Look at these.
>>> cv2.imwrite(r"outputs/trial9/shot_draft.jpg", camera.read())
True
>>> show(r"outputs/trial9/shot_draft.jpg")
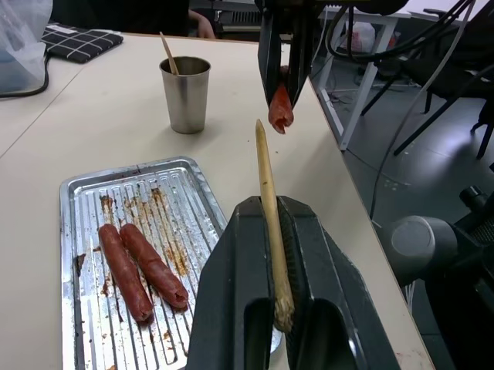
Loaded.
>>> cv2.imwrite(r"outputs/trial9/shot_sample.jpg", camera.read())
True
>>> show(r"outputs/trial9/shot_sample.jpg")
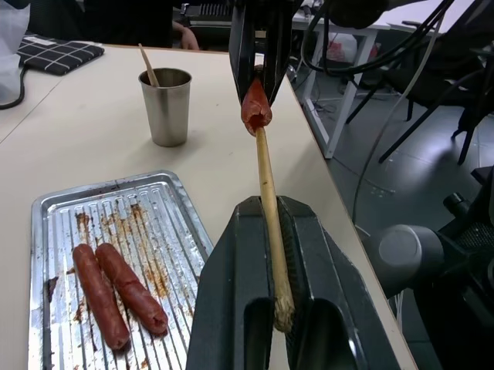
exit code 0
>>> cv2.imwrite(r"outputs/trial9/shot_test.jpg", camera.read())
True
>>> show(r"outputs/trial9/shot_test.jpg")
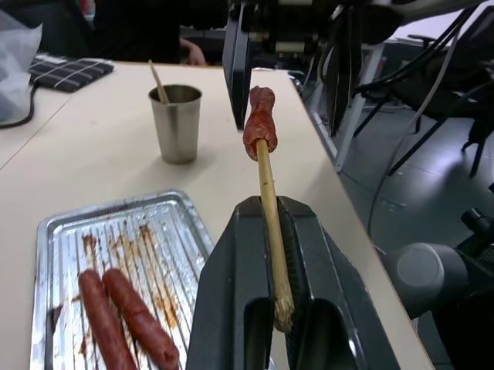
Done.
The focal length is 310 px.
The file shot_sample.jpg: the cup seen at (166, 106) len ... 100 mm
